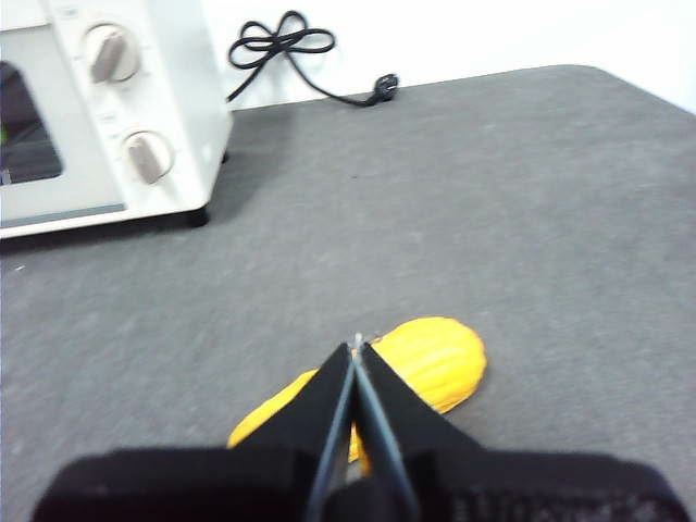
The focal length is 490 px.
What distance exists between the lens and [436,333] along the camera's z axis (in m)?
0.245

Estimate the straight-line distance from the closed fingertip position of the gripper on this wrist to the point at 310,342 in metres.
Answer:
0.176

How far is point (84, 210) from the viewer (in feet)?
1.320

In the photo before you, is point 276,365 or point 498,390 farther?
point 276,365

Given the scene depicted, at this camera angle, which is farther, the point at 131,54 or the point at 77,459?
the point at 131,54

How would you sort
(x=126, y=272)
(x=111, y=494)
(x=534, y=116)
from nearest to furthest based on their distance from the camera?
(x=111, y=494)
(x=126, y=272)
(x=534, y=116)

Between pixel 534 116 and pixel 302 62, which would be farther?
pixel 302 62

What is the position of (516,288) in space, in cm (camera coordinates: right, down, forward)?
(10.7, 2.0, 33.0)

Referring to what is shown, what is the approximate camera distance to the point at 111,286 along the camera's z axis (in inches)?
14.72

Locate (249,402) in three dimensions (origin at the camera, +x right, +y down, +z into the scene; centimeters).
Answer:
(-5.9, 7.9, 27.0)

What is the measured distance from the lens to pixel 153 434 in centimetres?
25.9

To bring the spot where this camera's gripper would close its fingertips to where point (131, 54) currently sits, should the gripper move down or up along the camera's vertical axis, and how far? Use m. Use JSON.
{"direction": "up", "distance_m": 0.166}

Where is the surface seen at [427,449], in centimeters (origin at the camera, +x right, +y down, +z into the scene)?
(1.1, 3.0, 7.8)

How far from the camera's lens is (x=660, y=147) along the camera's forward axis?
48.6cm

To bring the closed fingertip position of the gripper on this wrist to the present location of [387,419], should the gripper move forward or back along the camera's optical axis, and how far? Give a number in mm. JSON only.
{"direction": "back", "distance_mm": 46}

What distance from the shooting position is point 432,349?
0.237 metres

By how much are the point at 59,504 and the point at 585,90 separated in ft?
2.377

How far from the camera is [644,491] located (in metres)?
0.053

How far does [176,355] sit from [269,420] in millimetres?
241

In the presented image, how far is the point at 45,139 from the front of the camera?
36.8cm

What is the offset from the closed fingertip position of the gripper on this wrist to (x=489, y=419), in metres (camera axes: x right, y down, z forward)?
(0.067, 0.055, 0.114)

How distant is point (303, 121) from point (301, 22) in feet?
0.481

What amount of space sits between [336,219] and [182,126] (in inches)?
5.66

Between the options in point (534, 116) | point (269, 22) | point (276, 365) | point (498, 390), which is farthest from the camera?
point (269, 22)

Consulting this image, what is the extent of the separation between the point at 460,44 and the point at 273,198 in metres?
0.422

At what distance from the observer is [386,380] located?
10.5 cm

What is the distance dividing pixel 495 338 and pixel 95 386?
23.9 centimetres
